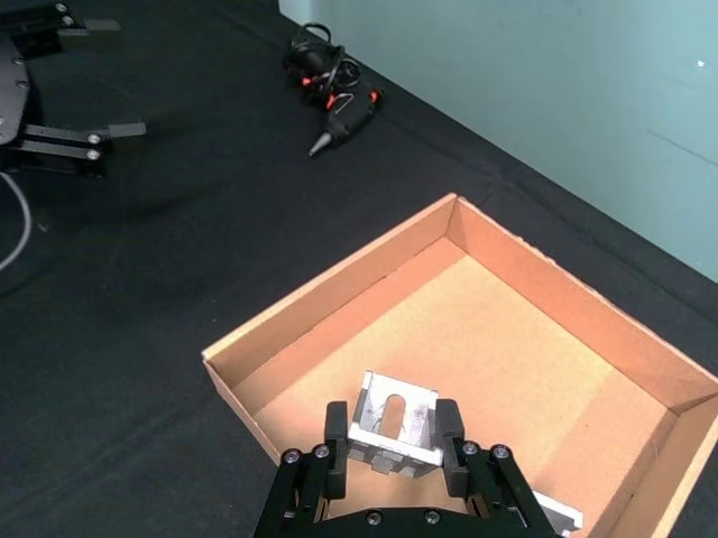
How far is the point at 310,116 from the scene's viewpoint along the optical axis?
1.419ft

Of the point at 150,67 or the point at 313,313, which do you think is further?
the point at 150,67

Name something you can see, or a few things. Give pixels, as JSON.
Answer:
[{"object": "angle iron", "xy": [393, 419]}]

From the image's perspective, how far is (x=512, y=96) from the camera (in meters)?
0.692

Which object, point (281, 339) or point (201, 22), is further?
point (201, 22)

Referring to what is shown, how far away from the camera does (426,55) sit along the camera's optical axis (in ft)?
2.562

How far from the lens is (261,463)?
22.9 cm

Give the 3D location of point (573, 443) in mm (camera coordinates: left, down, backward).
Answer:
(-122, 98, -248)

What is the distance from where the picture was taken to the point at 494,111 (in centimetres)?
73.1

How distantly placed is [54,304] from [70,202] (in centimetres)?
9.6

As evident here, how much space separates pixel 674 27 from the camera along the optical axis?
496 mm

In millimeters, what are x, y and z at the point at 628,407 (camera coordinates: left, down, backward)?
(-164, 83, -265)

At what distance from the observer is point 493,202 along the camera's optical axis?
0.374 metres

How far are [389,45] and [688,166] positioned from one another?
21.48 inches

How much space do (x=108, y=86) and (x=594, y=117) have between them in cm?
60.5

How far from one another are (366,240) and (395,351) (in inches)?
3.81

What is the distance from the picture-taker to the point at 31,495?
211 mm

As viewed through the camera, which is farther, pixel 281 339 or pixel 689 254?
pixel 689 254
